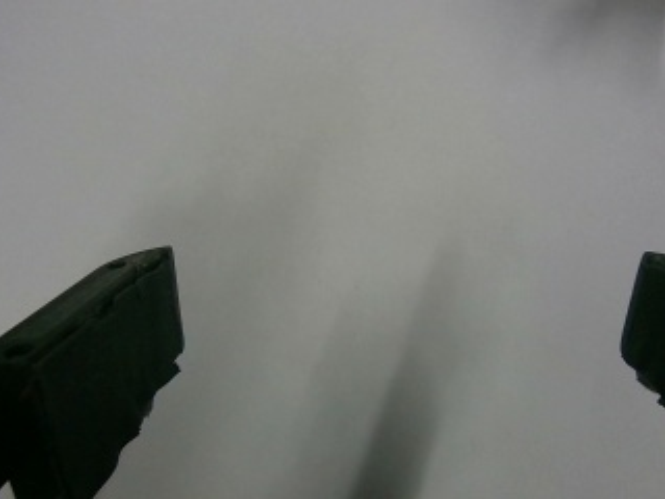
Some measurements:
checking depth order, the spot at pixel (605, 227) or the spot at pixel (208, 404) nearer the camera?
=> spot at pixel (208, 404)
checking depth order, the spot at pixel (572, 119) or the spot at pixel (472, 256) nearer the camera?
=> spot at pixel (472, 256)
checking depth order, the spot at pixel (94, 65) or the spot at pixel (458, 479) nearer the camera?
=> spot at pixel (458, 479)
What's the depth of the spot at pixel (300, 431) in this frame in cm? Just the number.
=> 14.9
If you stretched a string from the spot at pixel (605, 227) straight to the spot at pixel (208, 404), how long would it be in cm? Just the number.
=> 16.9
